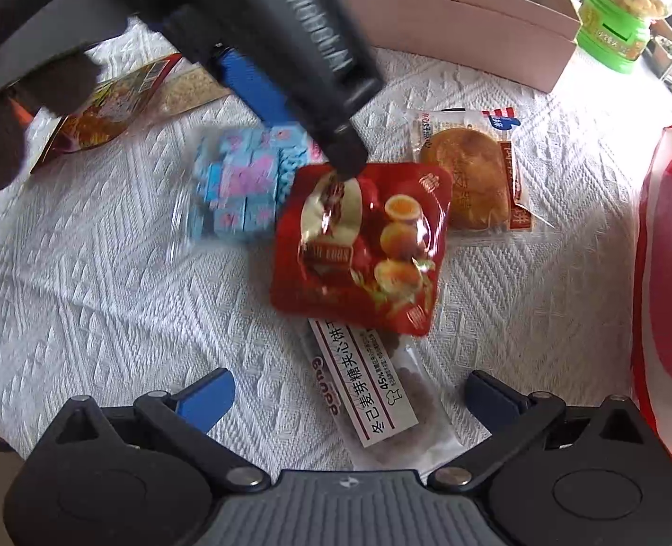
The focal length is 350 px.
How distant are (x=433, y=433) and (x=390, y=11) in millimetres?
244

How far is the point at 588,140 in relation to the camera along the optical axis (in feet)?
0.606

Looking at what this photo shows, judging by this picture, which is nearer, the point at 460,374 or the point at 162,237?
the point at 460,374

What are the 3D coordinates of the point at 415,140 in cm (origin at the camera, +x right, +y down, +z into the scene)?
(4.3, -7.4, 18.4)

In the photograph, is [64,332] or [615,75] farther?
[615,75]

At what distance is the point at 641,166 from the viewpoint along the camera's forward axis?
0.179 meters

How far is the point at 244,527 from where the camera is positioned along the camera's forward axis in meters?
0.043

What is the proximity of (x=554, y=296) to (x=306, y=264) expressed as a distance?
0.123 meters

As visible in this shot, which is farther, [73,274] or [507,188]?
[73,274]

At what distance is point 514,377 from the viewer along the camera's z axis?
5.60 inches

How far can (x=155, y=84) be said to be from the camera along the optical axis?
0.190m

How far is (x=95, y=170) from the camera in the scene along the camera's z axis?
19.3cm

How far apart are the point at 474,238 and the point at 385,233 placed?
5.3 centimetres

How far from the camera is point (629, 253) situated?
0.159m

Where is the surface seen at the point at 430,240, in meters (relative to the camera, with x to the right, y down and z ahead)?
(0.039, -0.014, 0.142)

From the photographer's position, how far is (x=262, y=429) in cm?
14.1

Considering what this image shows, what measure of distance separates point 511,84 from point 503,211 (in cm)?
12.5
